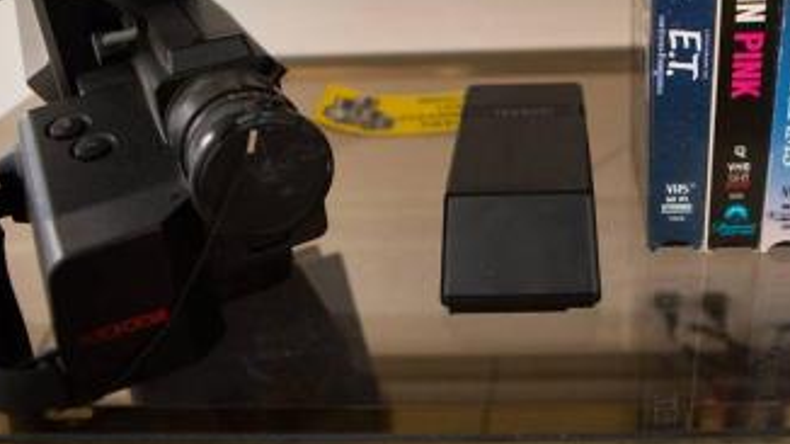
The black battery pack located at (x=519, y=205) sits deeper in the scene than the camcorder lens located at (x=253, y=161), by 11.4 centimetres.
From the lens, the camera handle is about 44.2 centimetres away.
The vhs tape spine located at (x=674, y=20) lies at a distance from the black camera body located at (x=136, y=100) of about 23.5 centimetres.
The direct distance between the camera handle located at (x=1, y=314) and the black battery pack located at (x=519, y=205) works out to 22.8 centimetres.
